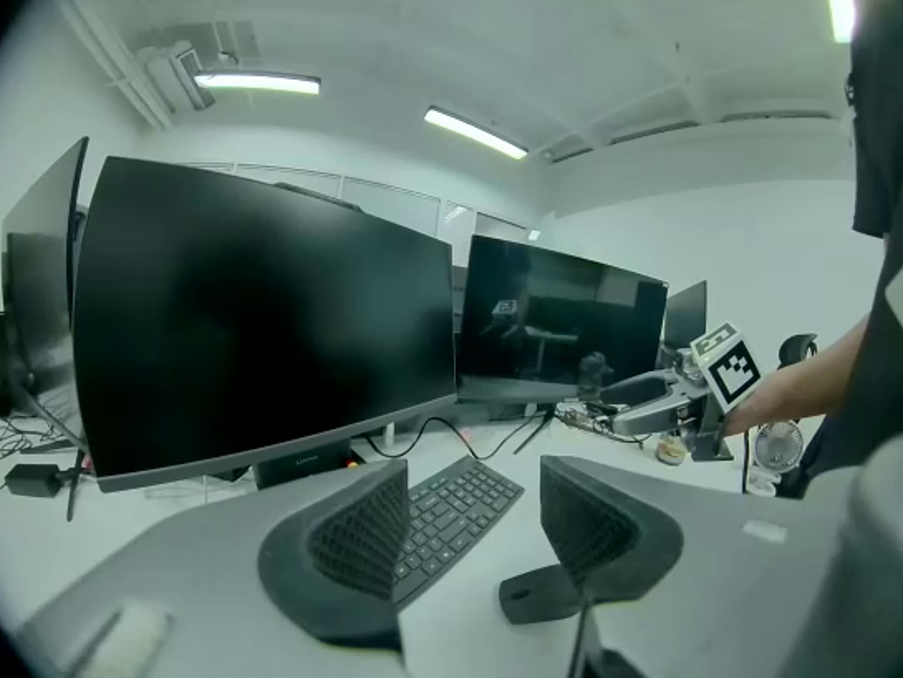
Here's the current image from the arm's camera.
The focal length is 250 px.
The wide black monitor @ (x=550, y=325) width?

~35.8 cm

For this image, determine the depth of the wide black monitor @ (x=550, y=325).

~57.0 cm

